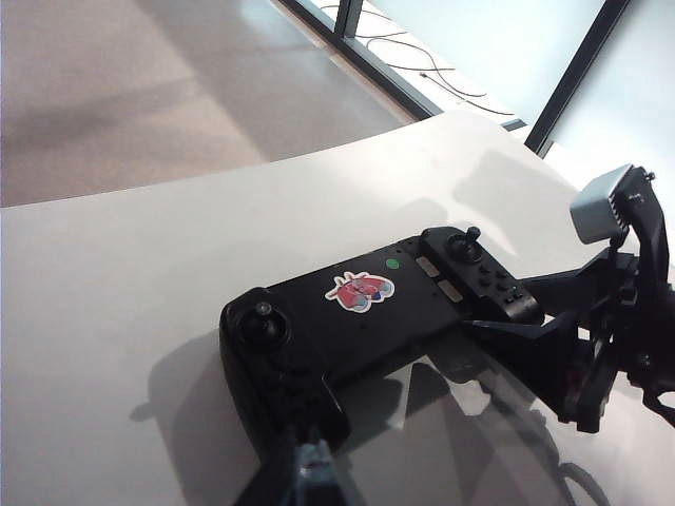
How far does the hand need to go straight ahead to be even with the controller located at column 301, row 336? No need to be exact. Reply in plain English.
Ignoring sideways offset, the controller located at column 301, row 336 is ahead of the fingertips along the approach axis by 160 millimeters.
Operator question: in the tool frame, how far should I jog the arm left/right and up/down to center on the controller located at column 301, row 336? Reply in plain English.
In the gripper's own frame, pointing the fingers straight at the controller located at column 301, row 336 calls for a shift of 19 millimeters left and 101 millimeters down.
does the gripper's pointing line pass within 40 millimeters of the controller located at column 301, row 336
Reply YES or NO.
NO
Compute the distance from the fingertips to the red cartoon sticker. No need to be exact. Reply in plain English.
The red cartoon sticker sits 239 millimeters from the gripper's fingertips.
